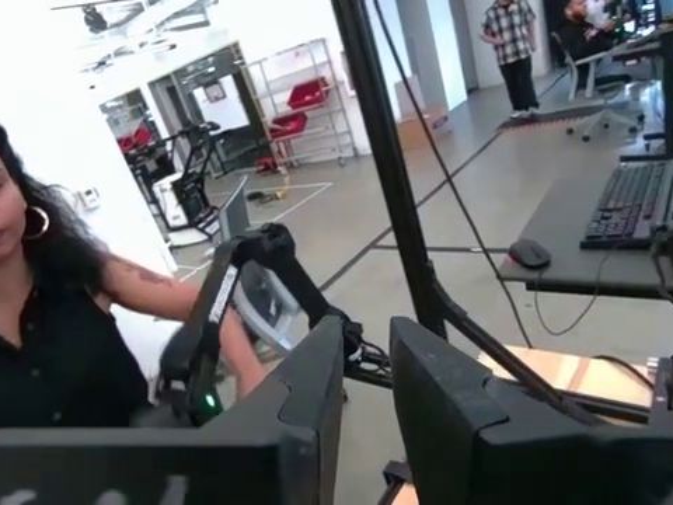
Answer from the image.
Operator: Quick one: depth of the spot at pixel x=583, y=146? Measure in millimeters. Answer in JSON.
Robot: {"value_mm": 4106}
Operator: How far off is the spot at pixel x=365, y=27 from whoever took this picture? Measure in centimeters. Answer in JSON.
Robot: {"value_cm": 58.5}
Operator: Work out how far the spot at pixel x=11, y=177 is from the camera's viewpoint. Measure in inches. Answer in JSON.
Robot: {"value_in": 25.4}
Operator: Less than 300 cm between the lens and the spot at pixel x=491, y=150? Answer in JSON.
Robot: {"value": false}
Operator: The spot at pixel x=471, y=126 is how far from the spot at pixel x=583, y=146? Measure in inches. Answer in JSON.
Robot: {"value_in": 67.4}
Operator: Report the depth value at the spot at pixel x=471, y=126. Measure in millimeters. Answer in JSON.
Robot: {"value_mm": 5611}
